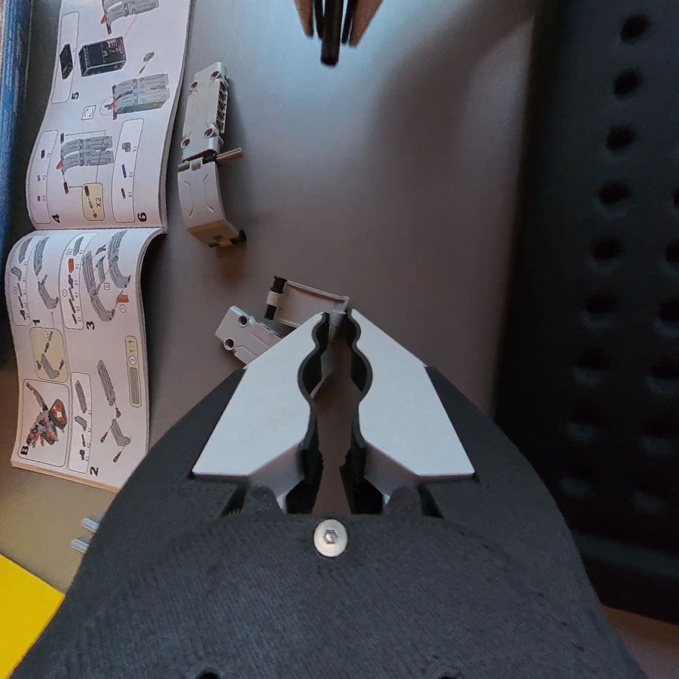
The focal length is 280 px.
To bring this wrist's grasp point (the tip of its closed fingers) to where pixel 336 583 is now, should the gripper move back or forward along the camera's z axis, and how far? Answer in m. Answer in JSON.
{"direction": "back", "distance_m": 0.108}

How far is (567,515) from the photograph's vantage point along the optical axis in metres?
0.11

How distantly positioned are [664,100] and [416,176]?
0.305 ft

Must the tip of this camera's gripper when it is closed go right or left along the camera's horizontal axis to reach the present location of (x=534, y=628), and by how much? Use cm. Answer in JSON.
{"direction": "right", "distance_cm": 2.8}

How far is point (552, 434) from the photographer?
114 millimetres

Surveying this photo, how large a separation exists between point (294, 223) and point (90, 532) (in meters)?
0.25

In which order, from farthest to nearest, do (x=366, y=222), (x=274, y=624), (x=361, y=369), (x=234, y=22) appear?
(x=234, y=22) > (x=366, y=222) > (x=361, y=369) > (x=274, y=624)

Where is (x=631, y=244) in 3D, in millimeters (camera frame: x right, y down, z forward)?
(111, -36, 109)

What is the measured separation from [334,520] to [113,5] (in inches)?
14.03

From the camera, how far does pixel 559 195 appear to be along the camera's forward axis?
0.382 ft

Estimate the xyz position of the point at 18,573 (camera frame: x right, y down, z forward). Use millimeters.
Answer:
(-232, 169, 206)

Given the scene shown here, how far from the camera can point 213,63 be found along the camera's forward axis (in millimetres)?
187

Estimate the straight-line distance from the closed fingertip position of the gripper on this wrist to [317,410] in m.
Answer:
0.06

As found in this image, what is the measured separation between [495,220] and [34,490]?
14.15 inches

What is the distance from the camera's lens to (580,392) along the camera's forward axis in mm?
112

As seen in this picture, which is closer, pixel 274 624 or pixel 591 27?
pixel 274 624

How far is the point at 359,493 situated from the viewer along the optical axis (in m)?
0.15

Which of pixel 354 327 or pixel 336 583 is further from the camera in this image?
pixel 354 327

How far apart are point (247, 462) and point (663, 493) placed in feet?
0.48

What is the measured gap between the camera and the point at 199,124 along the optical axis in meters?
0.17

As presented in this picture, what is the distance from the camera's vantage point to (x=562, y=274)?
0.12 meters

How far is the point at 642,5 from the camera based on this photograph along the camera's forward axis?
110 mm

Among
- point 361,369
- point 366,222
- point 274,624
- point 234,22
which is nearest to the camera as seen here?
point 274,624

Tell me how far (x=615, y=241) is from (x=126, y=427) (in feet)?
0.92

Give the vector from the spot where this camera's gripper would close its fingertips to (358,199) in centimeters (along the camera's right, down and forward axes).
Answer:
(1.1, -6.4, 0.7)

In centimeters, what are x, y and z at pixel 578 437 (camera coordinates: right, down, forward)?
(9.3, 3.9, 11.2)

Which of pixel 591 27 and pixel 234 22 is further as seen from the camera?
pixel 234 22
